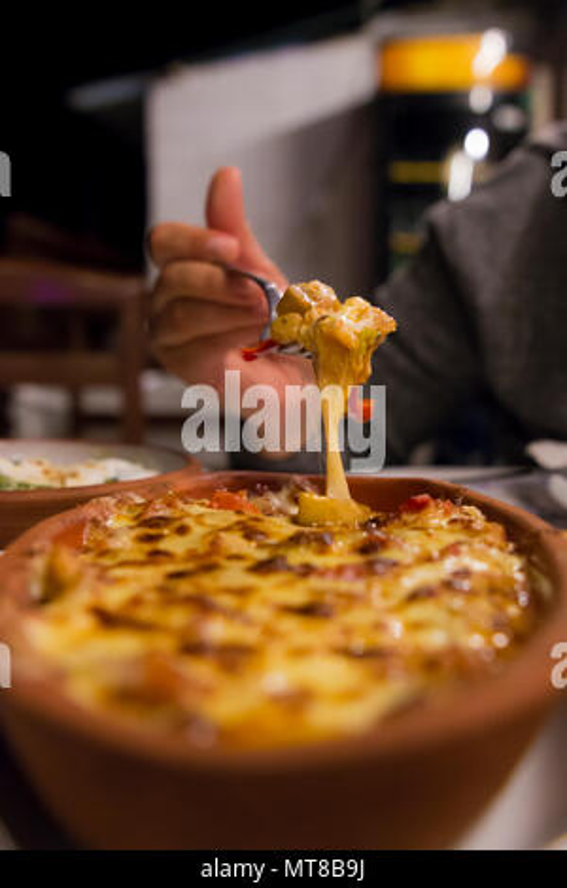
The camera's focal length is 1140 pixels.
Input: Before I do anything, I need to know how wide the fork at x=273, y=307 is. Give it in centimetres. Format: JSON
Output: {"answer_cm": 2.6}
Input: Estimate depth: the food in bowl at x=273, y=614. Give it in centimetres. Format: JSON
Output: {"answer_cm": 33.6}
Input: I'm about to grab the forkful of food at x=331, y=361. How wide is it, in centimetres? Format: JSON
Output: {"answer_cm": 5.4}
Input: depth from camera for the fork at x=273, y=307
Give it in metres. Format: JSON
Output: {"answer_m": 0.445}
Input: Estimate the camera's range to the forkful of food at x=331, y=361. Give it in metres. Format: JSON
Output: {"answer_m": 0.408}
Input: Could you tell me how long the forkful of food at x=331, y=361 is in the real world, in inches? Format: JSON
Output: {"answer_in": 3.3}
